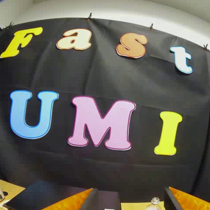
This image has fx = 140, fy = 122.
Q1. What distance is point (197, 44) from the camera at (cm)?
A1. roughly 102.8 centimetres

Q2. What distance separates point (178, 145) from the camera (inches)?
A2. roughly 31.0 inches

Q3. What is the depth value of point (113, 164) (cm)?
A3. roughly 74.0 centimetres

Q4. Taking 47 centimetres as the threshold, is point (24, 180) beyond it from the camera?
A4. yes

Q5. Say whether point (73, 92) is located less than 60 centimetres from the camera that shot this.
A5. no

